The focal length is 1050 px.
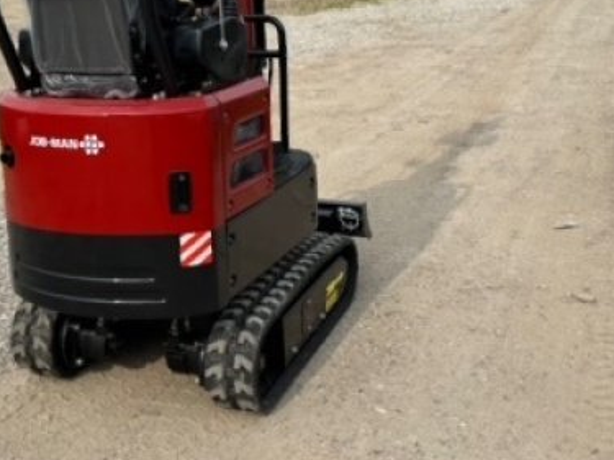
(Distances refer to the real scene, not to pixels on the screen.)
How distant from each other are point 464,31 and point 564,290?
1246 cm

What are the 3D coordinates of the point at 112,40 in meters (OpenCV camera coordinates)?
(-0.76, -0.74, 3.99)

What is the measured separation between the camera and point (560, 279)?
628 centimetres

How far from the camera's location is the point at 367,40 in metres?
17.3

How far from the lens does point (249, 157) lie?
15.0ft

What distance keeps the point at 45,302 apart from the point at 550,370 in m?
2.36

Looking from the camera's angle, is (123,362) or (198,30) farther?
(123,362)

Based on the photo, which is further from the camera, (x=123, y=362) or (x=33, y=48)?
(x=123, y=362)

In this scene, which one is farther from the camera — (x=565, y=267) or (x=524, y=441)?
(x=565, y=267)

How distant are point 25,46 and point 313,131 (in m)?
6.00

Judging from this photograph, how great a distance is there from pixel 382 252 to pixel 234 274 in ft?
7.95

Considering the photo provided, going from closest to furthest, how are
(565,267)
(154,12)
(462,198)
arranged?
1. (154,12)
2. (565,267)
3. (462,198)

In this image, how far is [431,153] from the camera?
371 inches

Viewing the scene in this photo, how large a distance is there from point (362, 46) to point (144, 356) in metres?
11.9

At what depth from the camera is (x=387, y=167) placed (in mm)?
8914

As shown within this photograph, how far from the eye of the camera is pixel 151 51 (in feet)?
13.3

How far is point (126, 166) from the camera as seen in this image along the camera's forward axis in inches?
160

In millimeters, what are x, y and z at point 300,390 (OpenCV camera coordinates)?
(-36, 725, 4870)

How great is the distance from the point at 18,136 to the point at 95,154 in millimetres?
398

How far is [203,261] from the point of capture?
4.23 meters

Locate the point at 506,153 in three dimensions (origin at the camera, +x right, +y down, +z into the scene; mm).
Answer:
(1733, -682, 9371)

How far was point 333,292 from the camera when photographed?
18.1ft

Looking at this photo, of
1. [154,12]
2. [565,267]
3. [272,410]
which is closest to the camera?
[154,12]
